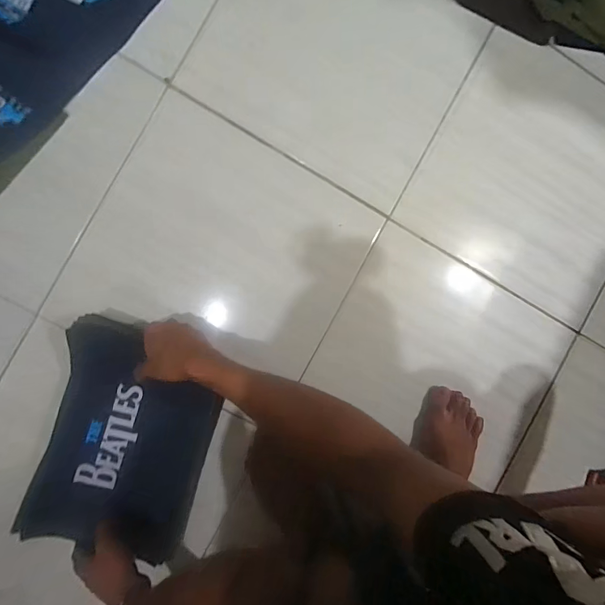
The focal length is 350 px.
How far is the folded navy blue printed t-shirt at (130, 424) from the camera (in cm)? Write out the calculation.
Endpoints: (139, 325), (79, 546)
True size ≈ 34.5 cm
Size in the image = √((139 − 79)² + (546 − 325)²) = 229 px
Distance = focal length × true size ÷ size in the image = 350 × 34.5 ÷ 229 = 52.7 cm
